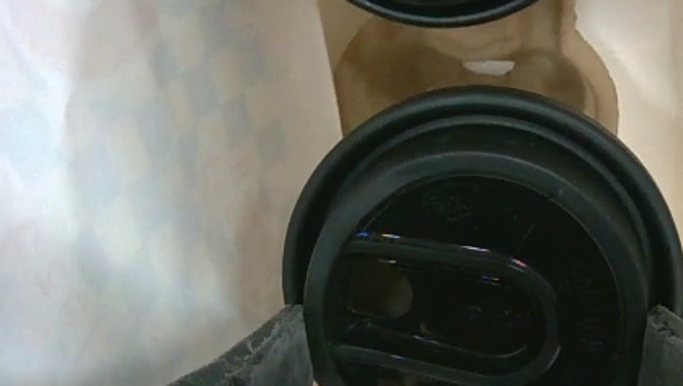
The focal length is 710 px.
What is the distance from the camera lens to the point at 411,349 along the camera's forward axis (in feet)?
0.480

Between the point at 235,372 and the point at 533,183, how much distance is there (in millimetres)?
63

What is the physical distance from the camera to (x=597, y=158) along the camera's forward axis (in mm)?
137

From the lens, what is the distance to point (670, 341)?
109 mm

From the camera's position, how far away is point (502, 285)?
0.138 meters

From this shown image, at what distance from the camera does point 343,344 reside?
14.9cm

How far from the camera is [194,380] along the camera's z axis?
10.6 cm

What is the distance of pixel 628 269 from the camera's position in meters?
0.128

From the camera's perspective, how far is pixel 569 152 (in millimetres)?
136

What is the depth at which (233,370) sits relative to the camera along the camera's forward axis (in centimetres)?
10.8

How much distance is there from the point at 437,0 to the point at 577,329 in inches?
3.12

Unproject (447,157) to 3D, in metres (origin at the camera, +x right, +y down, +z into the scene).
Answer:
(0.020, -0.007, 0.134)

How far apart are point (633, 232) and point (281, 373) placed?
7.1cm

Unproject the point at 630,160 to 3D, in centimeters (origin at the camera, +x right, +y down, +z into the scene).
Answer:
(5.8, -0.7, 13.6)

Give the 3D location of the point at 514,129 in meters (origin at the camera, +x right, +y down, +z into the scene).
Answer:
(0.035, -0.013, 0.139)
